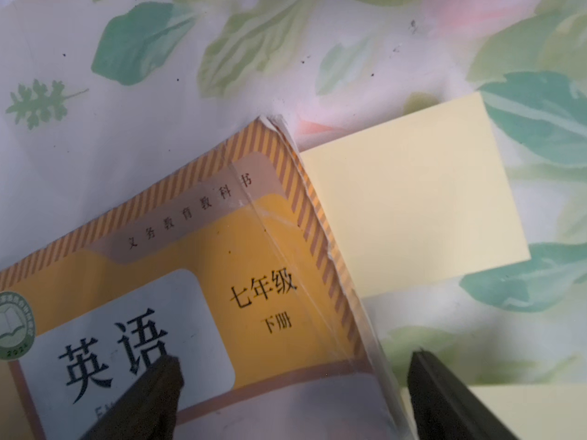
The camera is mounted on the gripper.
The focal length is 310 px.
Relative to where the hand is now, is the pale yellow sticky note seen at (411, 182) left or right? Right
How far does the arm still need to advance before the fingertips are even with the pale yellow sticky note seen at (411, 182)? Roughly 3.4 centimetres
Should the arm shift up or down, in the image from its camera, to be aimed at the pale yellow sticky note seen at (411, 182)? Up
